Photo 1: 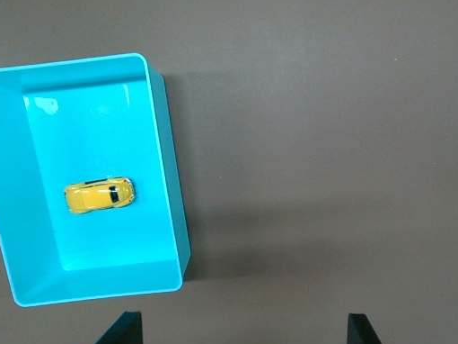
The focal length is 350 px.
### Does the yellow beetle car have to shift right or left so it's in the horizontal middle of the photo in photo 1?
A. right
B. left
A

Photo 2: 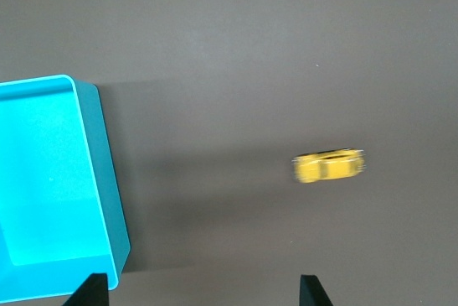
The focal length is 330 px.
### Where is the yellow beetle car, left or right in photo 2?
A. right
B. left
A

